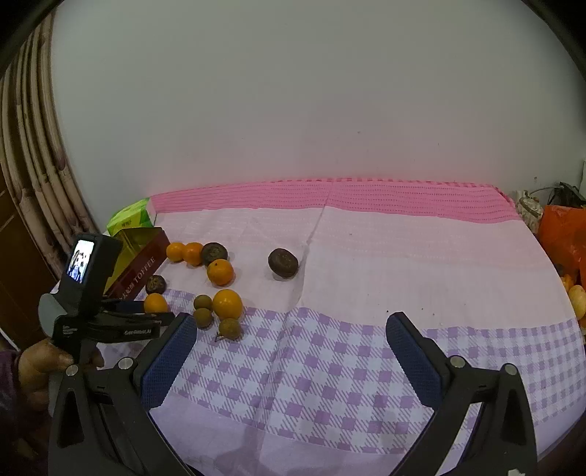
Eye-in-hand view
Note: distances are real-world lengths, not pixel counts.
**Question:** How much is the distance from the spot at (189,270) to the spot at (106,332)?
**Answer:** The estimated distance from the spot at (106,332) to the spot at (189,270) is 0.207 metres.

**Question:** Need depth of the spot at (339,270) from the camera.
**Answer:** The spot at (339,270) is at a depth of 0.298 metres.

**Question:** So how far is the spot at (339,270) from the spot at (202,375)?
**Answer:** The real-world distance between the spot at (339,270) and the spot at (202,375) is approximately 0.216 metres.

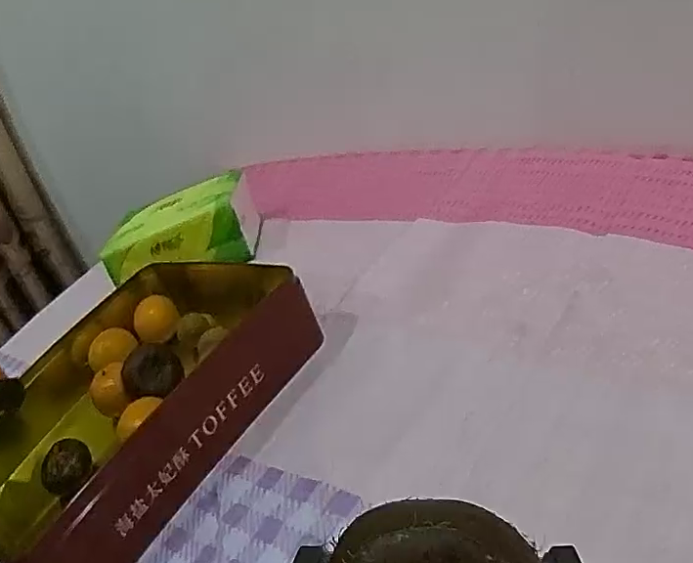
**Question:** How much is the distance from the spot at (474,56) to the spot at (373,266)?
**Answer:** The estimated distance from the spot at (373,266) to the spot at (474,56) is 0.238 metres.

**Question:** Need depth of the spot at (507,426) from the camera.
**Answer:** The spot at (507,426) is at a depth of 0.266 metres.

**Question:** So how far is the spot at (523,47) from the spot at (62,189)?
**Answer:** The real-world distance between the spot at (523,47) and the spot at (62,189) is approximately 1.038 metres.

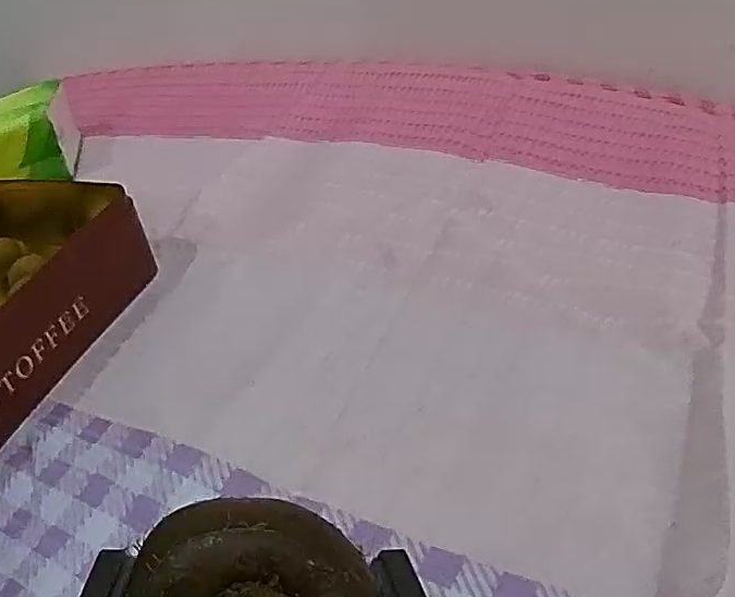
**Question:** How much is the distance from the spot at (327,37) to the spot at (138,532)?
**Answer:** The estimated distance from the spot at (138,532) to the spot at (327,37) is 0.457 metres.

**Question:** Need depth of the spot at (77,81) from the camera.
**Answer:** The spot at (77,81) is at a depth of 0.668 metres.

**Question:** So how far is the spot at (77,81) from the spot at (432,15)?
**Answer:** The real-world distance between the spot at (77,81) and the spot at (432,15) is approximately 0.402 metres.

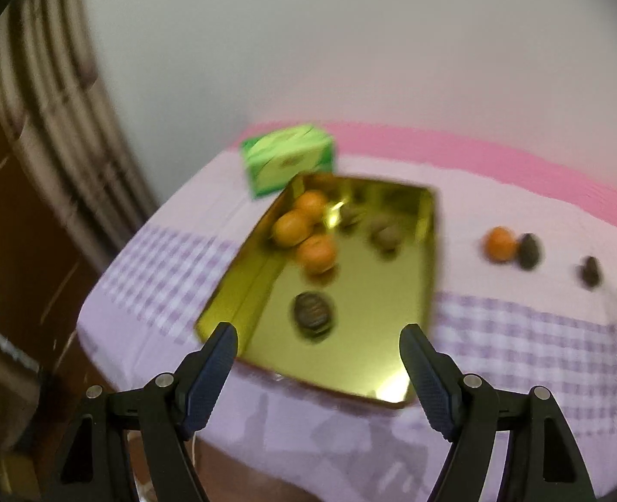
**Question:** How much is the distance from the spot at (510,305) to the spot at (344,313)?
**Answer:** The estimated distance from the spot at (344,313) to the spot at (510,305) is 0.174 metres.

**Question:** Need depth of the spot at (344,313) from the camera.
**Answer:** The spot at (344,313) is at a depth of 0.240 metres.

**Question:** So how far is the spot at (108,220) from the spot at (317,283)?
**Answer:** The real-world distance between the spot at (108,220) and the spot at (317,283) is approximately 1.024 metres.

